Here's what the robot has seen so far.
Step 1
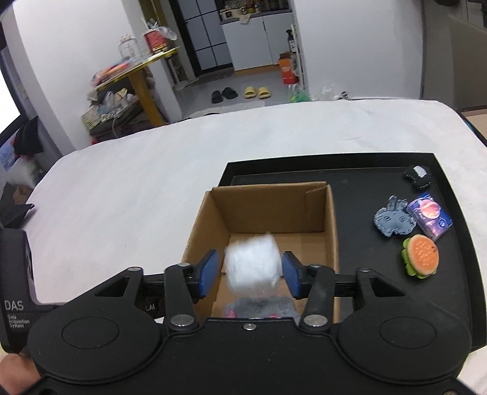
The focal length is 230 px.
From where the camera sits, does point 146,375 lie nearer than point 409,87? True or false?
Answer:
True
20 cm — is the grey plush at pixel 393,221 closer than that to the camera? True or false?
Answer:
False
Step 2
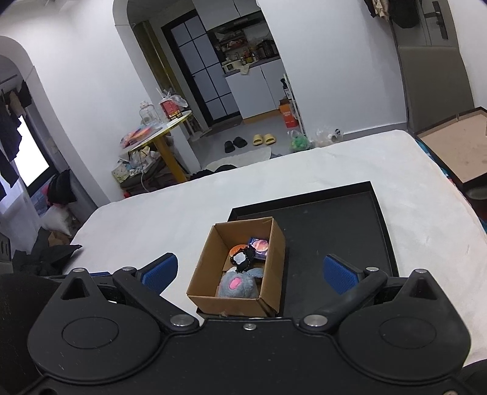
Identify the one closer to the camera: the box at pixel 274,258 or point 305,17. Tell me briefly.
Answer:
It looks like the box at pixel 274,258 is nearer.
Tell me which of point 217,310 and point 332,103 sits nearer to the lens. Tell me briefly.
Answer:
Point 217,310, I think.
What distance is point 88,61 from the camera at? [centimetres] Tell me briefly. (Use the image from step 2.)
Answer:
Close to 120.0 cm.
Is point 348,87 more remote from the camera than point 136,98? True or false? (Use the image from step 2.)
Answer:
False
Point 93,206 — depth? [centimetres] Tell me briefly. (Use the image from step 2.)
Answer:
173.7 cm.
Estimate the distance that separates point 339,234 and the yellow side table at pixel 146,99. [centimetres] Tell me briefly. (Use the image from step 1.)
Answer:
Around 115.6 cm, point to point.
